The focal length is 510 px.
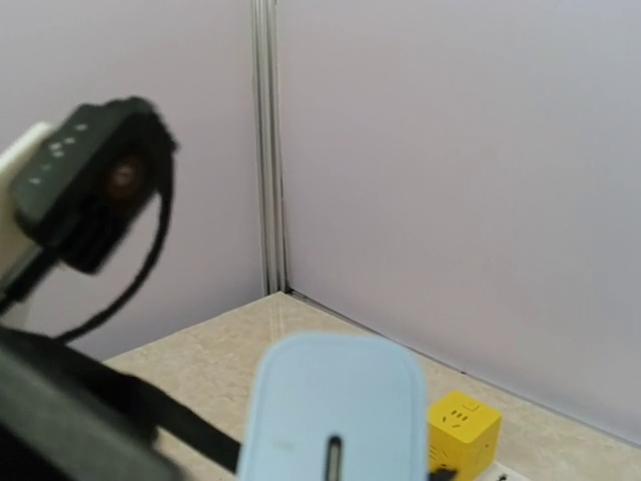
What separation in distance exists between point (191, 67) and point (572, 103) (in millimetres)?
546

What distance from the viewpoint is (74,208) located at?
13.6 cm

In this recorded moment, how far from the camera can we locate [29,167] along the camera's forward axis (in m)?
0.136

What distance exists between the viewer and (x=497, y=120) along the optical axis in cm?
58.6

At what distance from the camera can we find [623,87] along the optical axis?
470mm

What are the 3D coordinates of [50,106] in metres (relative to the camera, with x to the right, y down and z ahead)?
(-0.351, -0.178, 0.620)

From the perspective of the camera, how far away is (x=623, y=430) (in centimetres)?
54.4

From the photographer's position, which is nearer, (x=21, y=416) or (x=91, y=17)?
(x=21, y=416)

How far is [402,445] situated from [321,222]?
79.1 cm

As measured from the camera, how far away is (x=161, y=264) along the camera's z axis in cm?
80.7

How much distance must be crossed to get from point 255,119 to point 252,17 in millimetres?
174

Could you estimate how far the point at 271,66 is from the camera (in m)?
0.841

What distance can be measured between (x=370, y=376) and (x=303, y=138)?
787mm

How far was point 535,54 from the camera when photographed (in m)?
0.530

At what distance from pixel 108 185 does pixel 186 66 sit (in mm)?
672

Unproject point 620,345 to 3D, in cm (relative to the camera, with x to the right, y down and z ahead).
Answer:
(35.2, 12.1, 53.1)

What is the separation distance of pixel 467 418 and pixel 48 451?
447mm

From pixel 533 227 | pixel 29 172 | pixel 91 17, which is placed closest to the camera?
pixel 29 172

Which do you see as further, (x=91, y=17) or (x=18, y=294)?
(x=91, y=17)

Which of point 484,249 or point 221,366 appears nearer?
point 484,249

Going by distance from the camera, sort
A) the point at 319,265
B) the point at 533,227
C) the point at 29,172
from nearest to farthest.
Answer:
the point at 29,172 < the point at 533,227 < the point at 319,265

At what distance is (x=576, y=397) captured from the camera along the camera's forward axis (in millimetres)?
586

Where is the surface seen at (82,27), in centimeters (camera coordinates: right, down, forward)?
(-31.5, -28.8, 62.5)
